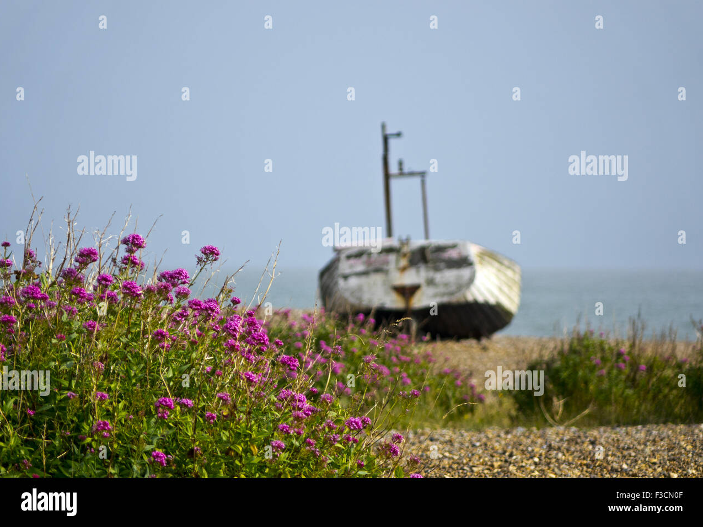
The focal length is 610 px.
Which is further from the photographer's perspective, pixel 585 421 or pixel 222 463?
pixel 585 421

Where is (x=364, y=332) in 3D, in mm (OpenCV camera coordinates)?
(159, 832, 7277)

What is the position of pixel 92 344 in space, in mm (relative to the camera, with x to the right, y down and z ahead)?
(-1128, 353, 2643)

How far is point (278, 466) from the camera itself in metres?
2.64

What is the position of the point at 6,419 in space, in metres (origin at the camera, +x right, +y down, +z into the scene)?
(-1.58, 0.71, 2.78)

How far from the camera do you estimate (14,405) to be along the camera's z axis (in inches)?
112

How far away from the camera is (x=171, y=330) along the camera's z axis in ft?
10.9

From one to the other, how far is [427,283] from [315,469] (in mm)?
10373

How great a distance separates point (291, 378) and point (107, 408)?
1166mm

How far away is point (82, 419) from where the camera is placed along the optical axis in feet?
9.00

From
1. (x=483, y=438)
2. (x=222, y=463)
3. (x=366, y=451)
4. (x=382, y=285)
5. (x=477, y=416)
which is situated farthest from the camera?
(x=382, y=285)

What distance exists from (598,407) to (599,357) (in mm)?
691

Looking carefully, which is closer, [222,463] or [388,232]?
[222,463]

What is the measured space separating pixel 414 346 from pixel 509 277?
721 centimetres

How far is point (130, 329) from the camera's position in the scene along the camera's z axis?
10.4ft

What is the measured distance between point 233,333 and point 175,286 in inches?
22.1

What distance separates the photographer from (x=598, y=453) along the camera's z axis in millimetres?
4815

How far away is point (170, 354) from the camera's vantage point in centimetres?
305

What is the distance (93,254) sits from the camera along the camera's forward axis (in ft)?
10.6

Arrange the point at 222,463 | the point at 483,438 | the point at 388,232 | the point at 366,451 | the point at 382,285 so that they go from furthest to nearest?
the point at 388,232 > the point at 382,285 > the point at 483,438 > the point at 366,451 > the point at 222,463

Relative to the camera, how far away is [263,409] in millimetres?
2977
